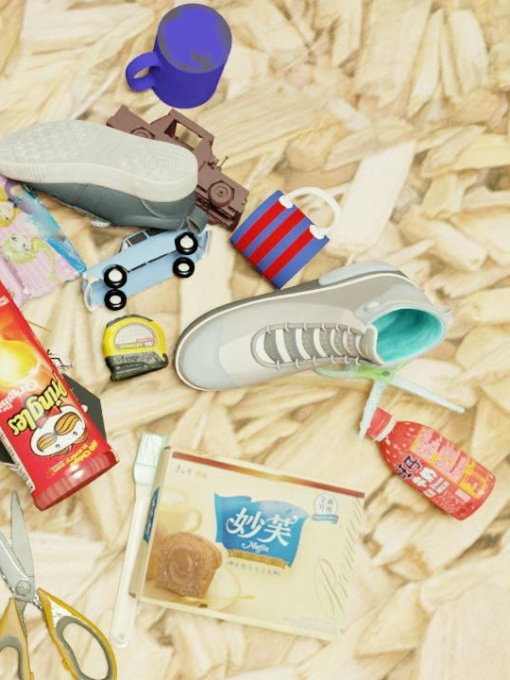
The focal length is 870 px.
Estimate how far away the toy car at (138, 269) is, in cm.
90.4
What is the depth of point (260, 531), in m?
0.83
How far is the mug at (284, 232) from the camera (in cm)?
90.1
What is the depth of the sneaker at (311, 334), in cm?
83.4
